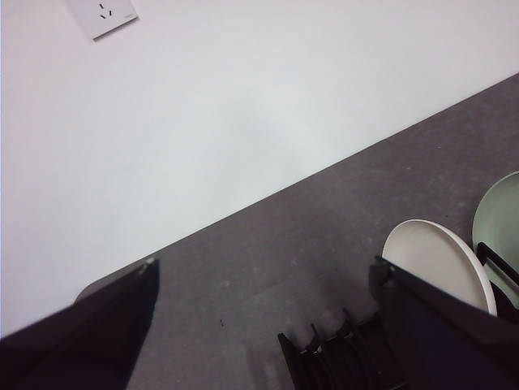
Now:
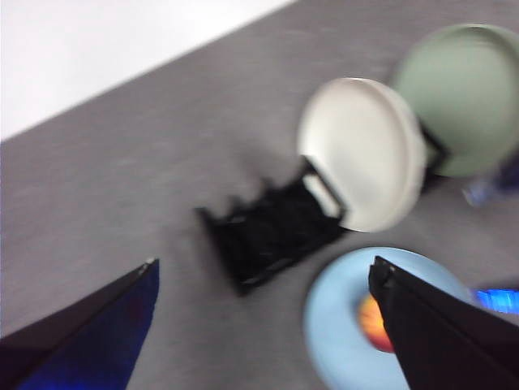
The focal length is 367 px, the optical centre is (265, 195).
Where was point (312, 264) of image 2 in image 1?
out of view
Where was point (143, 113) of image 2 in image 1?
[243, 242]
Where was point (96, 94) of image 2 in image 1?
[209, 226]
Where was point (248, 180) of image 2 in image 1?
[330, 309]
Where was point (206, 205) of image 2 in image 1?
[290, 332]
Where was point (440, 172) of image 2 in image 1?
out of view
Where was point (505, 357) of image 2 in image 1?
on the gripper
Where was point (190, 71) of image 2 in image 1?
[285, 206]
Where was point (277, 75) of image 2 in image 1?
[360, 208]
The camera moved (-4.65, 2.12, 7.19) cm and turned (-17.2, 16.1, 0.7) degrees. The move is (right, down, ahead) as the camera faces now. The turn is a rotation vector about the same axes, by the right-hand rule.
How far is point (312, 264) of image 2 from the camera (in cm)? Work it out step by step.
Same point in image 1: out of view, so can't triangulate
Estimated depth ≈ 53.3 cm
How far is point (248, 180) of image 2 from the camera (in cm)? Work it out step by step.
Same point in image 1: (330, 309)
Lens distortion: small
With the camera's turn undone = (330, 309) rotated by (17.2, -16.1, -0.7) degrees = (225, 194)
Parallax in x = 225 - 248 = -23 px
Pixels from centre = 225 - 265 = -40 px
Depth = (focal length × move right - pixels from centre × move ahead) / parallax = (367 × (-4.65) - (-40) × 7.19) / (-23) = (-1706.55 - (-287.6)) / (-23) = -1418.95 / (-23) = 61.7 cm
